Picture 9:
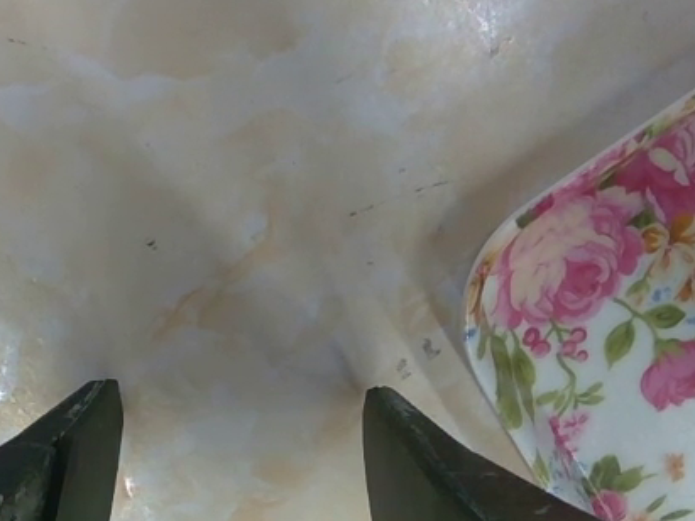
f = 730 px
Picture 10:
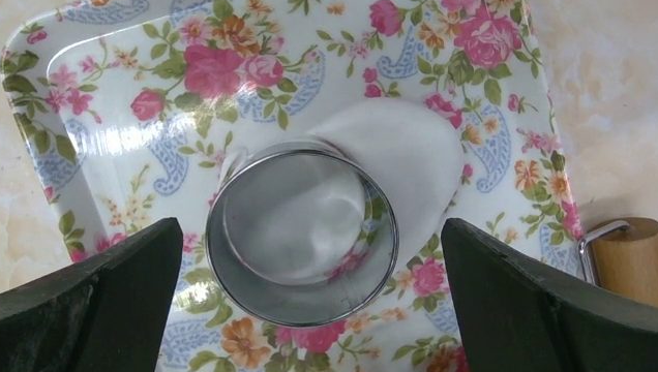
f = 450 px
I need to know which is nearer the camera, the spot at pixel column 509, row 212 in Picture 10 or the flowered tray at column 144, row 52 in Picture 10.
The flowered tray at column 144, row 52 in Picture 10 is the nearer one.
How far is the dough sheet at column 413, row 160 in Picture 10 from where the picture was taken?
Somewhere near 7.7 inches.
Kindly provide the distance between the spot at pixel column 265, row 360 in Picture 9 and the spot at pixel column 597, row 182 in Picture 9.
Close to 2.9 inches.
